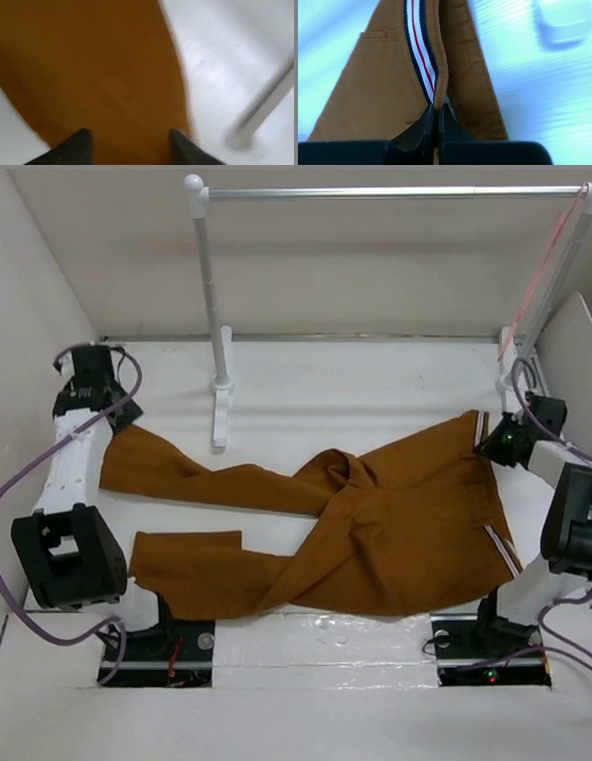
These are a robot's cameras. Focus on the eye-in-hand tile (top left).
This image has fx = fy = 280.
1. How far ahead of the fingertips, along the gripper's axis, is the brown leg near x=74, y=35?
5.4 in
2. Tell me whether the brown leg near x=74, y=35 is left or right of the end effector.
Left
